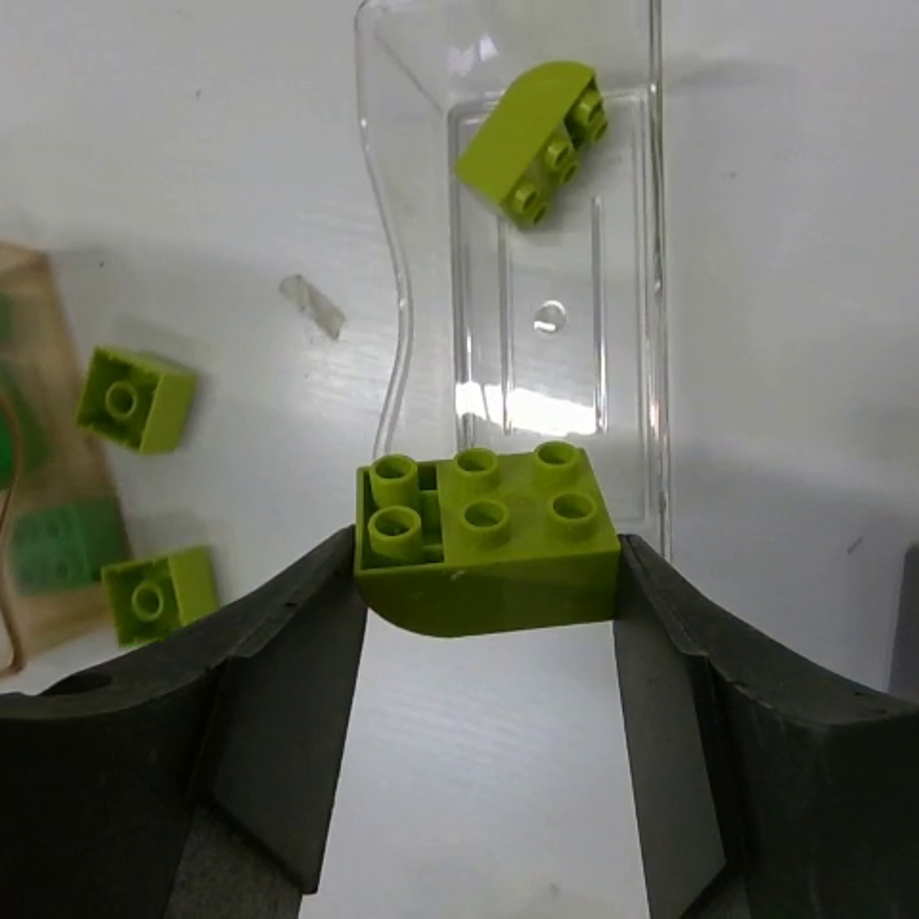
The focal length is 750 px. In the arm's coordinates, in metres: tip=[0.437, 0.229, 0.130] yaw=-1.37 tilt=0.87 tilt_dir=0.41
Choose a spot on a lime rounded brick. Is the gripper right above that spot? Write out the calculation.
Lime rounded brick: at (487, 546)
Going straight down, the gripper lands at: (489, 550)
Offset right in the picture ≈ 0.005 m
Offset up in the picture ≈ 0.003 m
Picture right, in the arm's axes = (cos(yaw), sin(yaw)) = (cos(-1.37), sin(-1.37)) = (0.199, -0.980)
Picture up, in the arm's axes = (-sin(yaw), cos(yaw)) = (0.980, 0.199)
Move = offset right × picture right + offset up × picture up = 0.005 × (0.199, -0.980) + 0.003 × (0.980, 0.199) = (0.004, -0.004) m
Goal = tip + move = (0.437, 0.229) + (0.004, -0.004) = (0.441, 0.225) m
Length of the move = √(0.004² + (-0.004)²) = 0.006 m
Lined up (within 0.02 m)? 0.006 < 0.02, so yes
